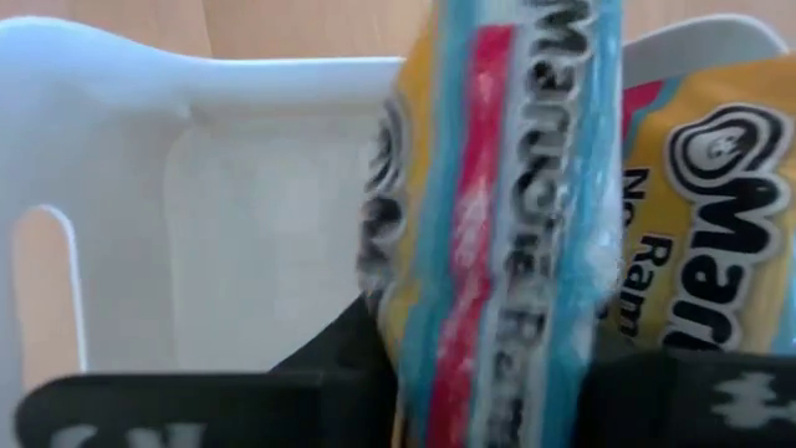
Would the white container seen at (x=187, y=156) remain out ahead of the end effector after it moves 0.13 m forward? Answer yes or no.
No.
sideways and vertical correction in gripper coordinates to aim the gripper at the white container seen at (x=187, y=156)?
Left: 0.090 m, then up: 0.027 m.
